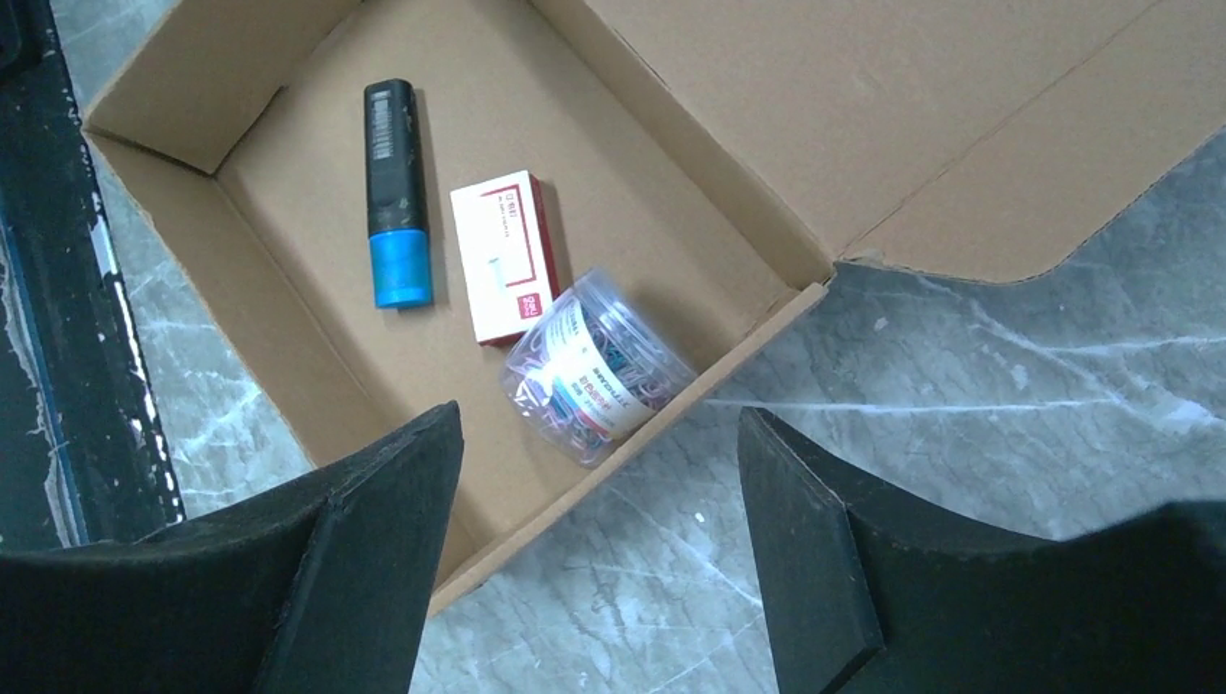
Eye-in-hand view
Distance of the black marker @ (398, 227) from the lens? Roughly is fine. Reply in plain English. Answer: 28 centimetres, roughly.
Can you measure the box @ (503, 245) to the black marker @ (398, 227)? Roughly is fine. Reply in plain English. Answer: It comes to 5 centimetres.
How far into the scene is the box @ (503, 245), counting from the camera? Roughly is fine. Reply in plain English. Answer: I'd estimate 27 centimetres.
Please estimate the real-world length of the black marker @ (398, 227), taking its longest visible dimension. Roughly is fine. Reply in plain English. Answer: Around 11 centimetres, longest side.
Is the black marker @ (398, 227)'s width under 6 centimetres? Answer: Yep
